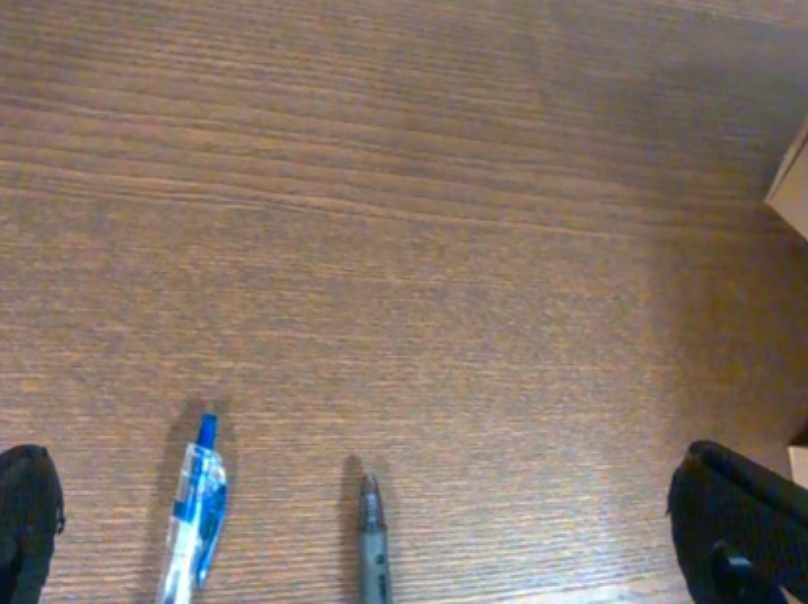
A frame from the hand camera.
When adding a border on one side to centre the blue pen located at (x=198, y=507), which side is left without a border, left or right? right
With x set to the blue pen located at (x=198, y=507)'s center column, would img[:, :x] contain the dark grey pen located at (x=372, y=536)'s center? no
